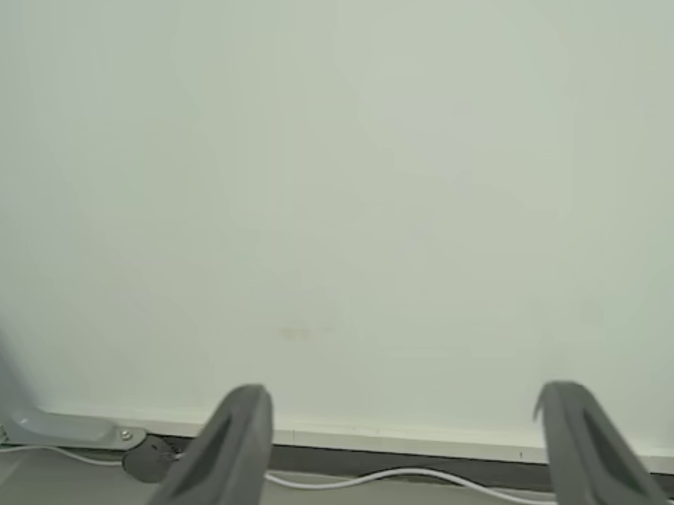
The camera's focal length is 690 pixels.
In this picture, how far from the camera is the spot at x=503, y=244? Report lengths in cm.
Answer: 59.4 cm
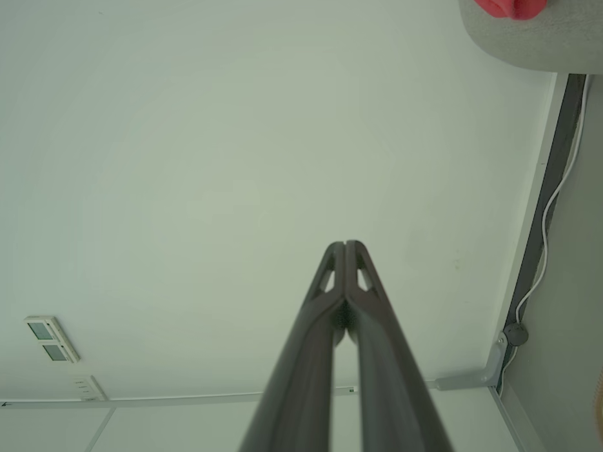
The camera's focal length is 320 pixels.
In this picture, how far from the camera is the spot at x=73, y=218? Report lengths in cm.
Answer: 65.5 cm
